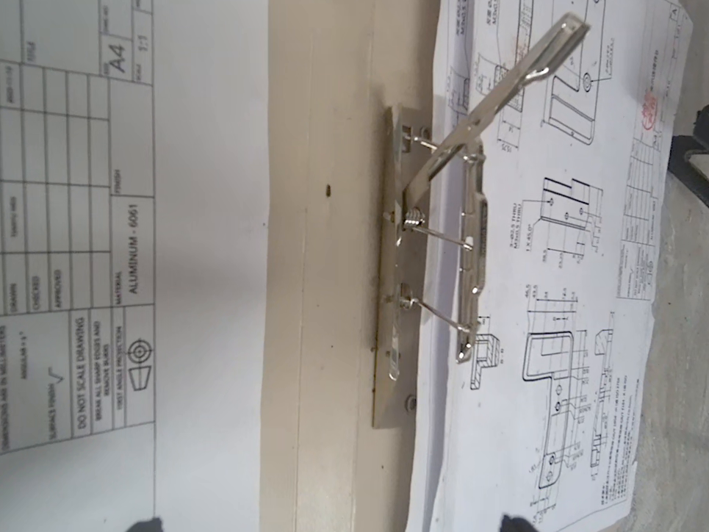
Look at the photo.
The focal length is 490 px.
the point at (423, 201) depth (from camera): 16.6 cm.
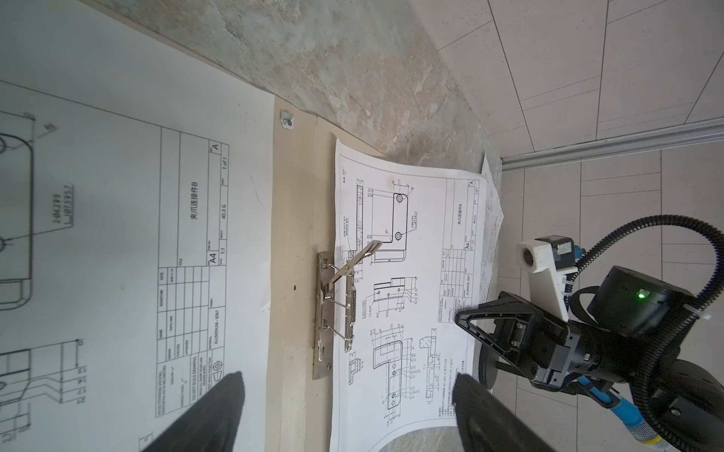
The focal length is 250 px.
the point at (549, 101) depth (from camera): 50.1 cm.
